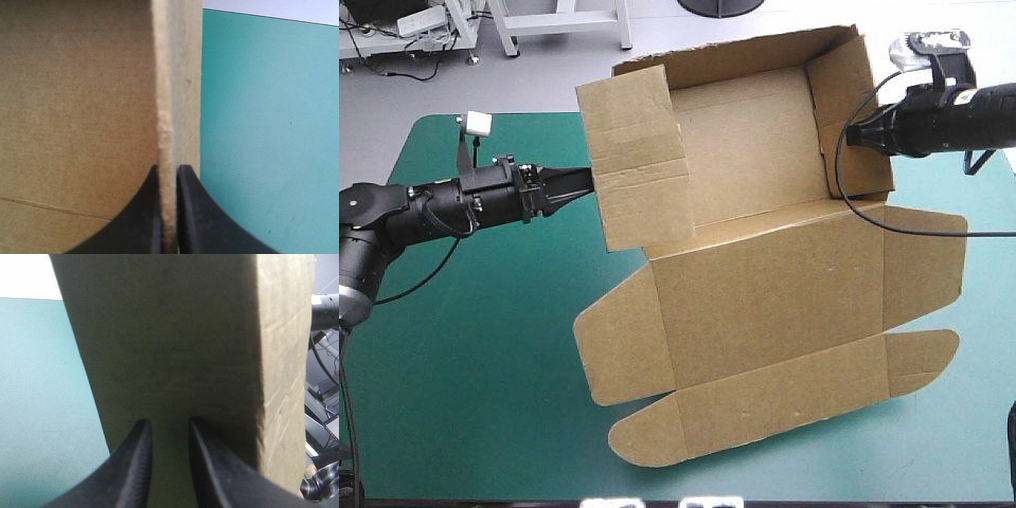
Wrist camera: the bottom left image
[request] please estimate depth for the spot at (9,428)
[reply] 41.6 cm.
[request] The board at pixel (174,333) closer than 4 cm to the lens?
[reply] No.
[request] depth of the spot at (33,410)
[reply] 46.7 cm.
